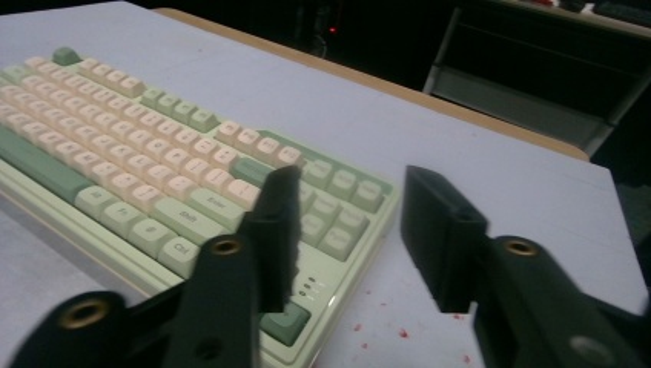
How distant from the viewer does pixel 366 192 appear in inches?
8.94

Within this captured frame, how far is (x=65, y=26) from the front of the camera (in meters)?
0.47

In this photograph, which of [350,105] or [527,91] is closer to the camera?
[350,105]

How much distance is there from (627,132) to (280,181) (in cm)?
187.5

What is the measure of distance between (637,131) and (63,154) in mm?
1919

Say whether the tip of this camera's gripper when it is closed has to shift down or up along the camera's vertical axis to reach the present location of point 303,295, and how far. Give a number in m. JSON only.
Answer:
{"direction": "down", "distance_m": 0.053}

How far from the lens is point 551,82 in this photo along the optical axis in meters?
1.39

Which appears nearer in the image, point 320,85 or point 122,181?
point 122,181

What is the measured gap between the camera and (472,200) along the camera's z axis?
0.996 feet

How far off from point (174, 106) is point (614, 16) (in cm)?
142.9

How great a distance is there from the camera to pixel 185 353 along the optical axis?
4.7 centimetres

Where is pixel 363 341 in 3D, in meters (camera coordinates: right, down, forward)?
(0.022, 0.089, 0.187)

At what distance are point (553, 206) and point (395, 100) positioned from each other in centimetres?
22.3

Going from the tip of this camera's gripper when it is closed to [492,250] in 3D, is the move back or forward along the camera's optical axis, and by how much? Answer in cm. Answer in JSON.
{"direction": "back", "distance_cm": 4.2}

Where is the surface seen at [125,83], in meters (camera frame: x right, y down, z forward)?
(-0.178, -0.089, 0.295)

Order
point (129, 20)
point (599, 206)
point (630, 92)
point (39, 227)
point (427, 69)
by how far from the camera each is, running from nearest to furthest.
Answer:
point (39, 227), point (599, 206), point (129, 20), point (630, 92), point (427, 69)

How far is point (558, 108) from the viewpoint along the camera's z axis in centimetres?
142.0

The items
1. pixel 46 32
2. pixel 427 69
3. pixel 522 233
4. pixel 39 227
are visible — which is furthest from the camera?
pixel 427 69

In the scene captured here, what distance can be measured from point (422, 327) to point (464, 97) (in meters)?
1.59

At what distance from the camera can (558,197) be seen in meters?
0.33

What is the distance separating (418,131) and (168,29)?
420 mm

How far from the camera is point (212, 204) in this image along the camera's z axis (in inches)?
8.20

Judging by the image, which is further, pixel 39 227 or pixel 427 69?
pixel 427 69

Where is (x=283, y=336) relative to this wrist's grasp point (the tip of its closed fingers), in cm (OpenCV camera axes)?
(-2.8, 6.6, 4.5)

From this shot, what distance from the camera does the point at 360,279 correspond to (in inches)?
8.13

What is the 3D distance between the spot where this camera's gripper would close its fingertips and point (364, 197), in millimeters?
114

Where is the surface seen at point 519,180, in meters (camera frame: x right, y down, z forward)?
(0.202, -0.004, 0.345)
